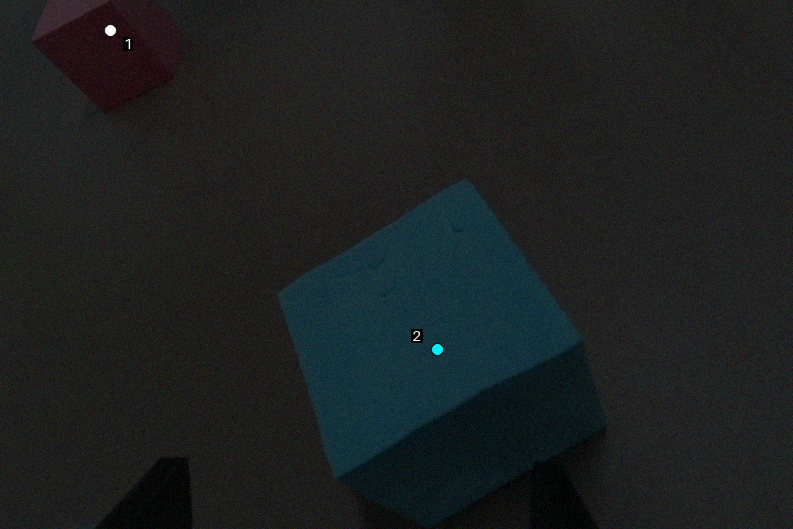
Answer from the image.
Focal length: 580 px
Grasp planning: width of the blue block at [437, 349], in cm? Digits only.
6.2
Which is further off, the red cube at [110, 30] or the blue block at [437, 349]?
red cube
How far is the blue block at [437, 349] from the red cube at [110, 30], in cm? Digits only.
33.0
